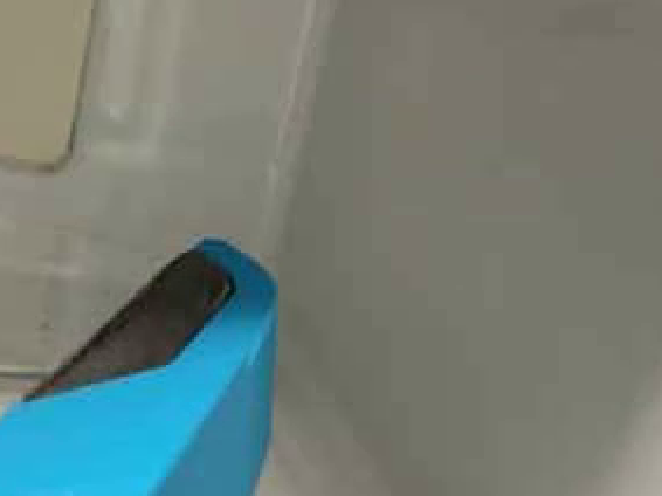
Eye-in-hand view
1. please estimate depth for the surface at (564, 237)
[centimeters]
22.9 centimeters or so.
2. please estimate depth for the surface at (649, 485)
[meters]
0.199 meters, roughly.
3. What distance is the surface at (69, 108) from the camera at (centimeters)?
33.2 centimeters or so.
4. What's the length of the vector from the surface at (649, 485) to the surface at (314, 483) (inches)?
It's about 3.9 inches.
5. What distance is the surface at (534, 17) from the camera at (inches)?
The surface at (534, 17) sits about 9.7 inches away.
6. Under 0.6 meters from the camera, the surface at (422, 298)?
Yes.
